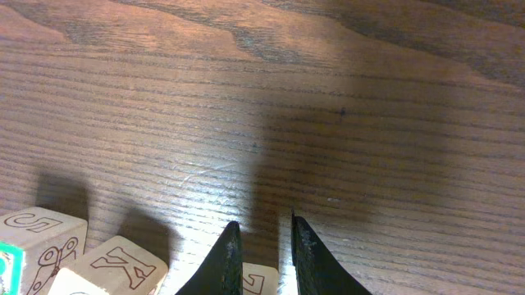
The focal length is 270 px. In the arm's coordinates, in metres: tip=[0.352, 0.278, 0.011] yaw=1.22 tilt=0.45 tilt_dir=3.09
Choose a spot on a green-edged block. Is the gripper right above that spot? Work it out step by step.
Green-edged block: at (15, 270)
Going straight down, the gripper lands at: (265, 228)
Gap right in the picture ≈ -0.089 m
Gap up in the picture ≈ -0.011 m
Picture right, in the arm's axes = (cos(yaw), sin(yaw)) = (cos(1.22), sin(1.22)) = (0.344, 0.939)
Picture up, in the arm's axes = (-sin(yaw), cos(yaw)) = (-0.939, 0.344)
Move = gap right × picture right + gap up × picture up = -0.089 × (0.344, 0.939) + (-0.011) × (-0.939, 0.344) = (-0.020, -0.087) m
Goal = tip + move = (0.352, 0.278) + (-0.020, -0.087) = (0.332, 0.191) m
Distance to move = √((-0.020)² + (-0.087)²) = 0.089 m
Lined up (within 0.02 m)? 0.089 ≥ 0.02, so no
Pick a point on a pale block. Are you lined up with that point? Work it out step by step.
Pale block: at (119, 270)
Going straight down, the gripper lands at: (265, 228)
Gap right in the picture ≈ -0.055 m
Gap up in the picture ≈ -0.014 m
Picture right, in the arm's axes = (cos(yaw), sin(yaw)) = (cos(1.22), sin(1.22)) = (0.344, 0.939)
Picture up, in the arm's axes = (-sin(yaw), cos(yaw)) = (-0.939, 0.344)
Move = gap right × picture right + gap up × picture up = -0.055 × (0.344, 0.939) + (-0.014) × (-0.939, 0.344) = (-0.006, -0.056) m
Goal = tip + move = (0.352, 0.278) + (-0.006, -0.056) = (0.346, 0.222) m
Distance to move = √((-0.006)² + (-0.056)²) = 0.056 m
Lined up (within 0.02 m)? 0.056 ≥ 0.02, so no
